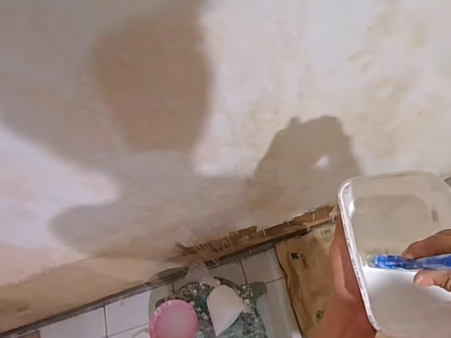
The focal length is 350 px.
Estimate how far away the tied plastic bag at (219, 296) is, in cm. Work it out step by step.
Endpoints: (193, 262), (227, 328)
Physical size ≈ 25.0 cm
Apparent size = √((227 − 193)² + (328 − 262)²) = 74 px
Distance = focal length × physical size / apparent size = 350 × 25.0 / 74 = 118.2 cm
